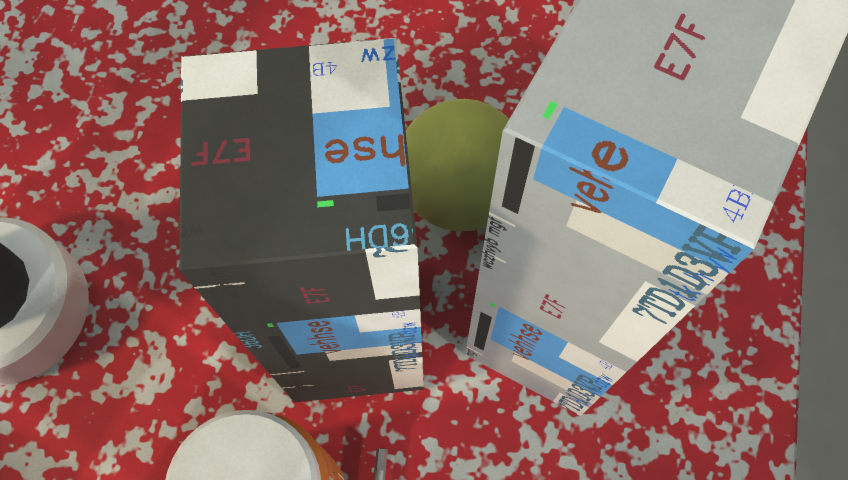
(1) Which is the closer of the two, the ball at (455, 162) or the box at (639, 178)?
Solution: the box
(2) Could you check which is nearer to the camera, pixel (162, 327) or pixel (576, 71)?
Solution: pixel (576, 71)
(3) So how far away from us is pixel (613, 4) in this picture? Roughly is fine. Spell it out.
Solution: two hundred twelve millimetres
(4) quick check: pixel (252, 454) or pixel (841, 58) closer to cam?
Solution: pixel (252, 454)
